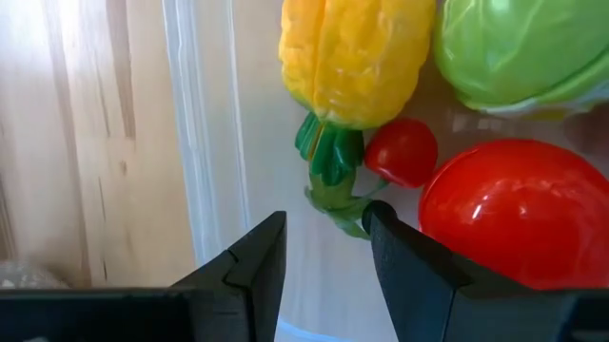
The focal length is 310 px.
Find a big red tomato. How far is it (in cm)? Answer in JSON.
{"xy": [519, 214], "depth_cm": 8.3}
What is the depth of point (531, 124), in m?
0.107
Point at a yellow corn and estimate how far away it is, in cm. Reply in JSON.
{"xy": [352, 58], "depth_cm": 8.8}
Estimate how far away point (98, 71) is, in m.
0.163
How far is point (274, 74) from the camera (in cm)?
13.8
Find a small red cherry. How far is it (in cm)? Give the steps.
Pixel: (402, 152)
Opposite edges: (385, 179), (424, 123)
Apparent size = √((424 − 385)² + (179 − 123)²) = 68 px
Physical size ≈ 2.4 cm
Distance = focal length × physical size ÷ apparent size = 310 × 2.4 ÷ 68 = 10.9 cm
